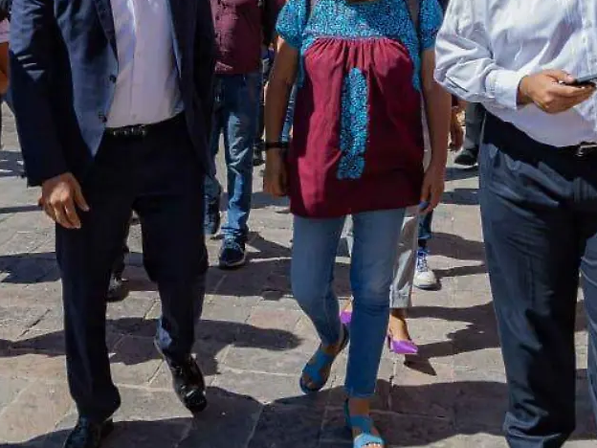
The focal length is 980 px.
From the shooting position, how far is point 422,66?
3114 mm

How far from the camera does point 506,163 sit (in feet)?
8.81

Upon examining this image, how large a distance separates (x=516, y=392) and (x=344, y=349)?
1.34 metres

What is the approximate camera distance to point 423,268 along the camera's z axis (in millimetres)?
4992

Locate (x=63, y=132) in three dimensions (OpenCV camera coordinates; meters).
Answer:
(-0.70, -0.28, 2.99)

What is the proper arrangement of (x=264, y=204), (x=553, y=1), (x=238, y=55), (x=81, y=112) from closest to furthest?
(x=553, y=1), (x=81, y=112), (x=238, y=55), (x=264, y=204)

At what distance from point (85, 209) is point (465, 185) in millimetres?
4699

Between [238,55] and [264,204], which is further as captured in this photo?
[264,204]

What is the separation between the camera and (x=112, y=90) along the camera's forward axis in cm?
294

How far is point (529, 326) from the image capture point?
2.78 meters

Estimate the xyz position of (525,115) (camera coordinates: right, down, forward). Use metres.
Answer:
(0.61, -0.29, 2.58)

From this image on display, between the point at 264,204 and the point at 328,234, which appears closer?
the point at 328,234

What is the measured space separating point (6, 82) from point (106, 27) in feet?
3.70

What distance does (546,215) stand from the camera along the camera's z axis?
8.59ft

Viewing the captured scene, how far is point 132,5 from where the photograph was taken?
2.96 m

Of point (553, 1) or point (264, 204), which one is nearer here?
point (553, 1)

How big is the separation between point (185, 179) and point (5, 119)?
332 inches

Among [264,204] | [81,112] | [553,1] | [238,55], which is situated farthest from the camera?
[264,204]

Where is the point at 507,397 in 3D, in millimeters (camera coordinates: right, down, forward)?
(766, 627, 3603)

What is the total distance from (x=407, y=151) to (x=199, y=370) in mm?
1115

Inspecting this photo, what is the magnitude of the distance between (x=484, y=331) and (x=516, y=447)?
55.4 inches

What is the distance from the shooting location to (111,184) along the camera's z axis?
302 cm

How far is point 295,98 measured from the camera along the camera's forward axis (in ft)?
10.5
